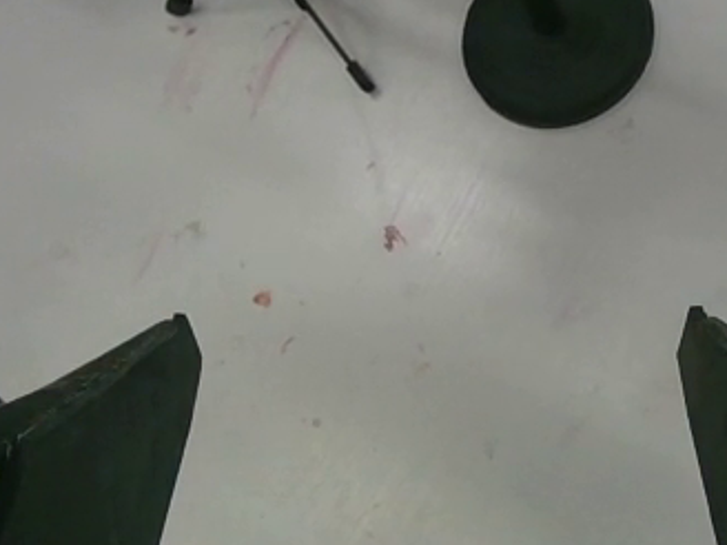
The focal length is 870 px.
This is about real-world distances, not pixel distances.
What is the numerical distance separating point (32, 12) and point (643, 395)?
54.8cm

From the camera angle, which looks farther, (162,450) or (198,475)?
(198,475)

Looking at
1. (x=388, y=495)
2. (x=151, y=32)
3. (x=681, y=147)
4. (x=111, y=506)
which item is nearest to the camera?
(x=111, y=506)

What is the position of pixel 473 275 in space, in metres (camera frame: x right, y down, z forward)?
(0.064, 0.002, 0.502)

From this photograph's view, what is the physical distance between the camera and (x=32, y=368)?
627mm

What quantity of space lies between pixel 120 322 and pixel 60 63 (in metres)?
0.215

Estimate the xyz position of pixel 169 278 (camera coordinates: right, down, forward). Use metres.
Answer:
(-0.125, 0.003, 0.593)

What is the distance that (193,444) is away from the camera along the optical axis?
1.835 ft

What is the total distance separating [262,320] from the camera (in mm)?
556

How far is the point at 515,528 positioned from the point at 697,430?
13.69 inches

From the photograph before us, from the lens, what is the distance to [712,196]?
17.77 inches

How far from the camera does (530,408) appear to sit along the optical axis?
1.550 feet

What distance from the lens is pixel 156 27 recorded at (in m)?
0.645

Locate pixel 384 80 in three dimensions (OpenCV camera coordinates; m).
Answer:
(0.014, -0.123, 0.554)

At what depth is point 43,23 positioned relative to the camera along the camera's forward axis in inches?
27.34

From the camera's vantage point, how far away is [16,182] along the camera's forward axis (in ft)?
2.199

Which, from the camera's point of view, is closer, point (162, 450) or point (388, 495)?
point (162, 450)

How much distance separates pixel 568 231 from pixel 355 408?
161mm

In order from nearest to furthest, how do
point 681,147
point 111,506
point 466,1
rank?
point 111,506
point 681,147
point 466,1

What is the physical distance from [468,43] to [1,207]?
0.372 metres

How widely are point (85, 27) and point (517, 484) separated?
1.528 ft

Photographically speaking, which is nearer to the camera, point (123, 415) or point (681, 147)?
point (123, 415)

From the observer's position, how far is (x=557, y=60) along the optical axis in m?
0.489
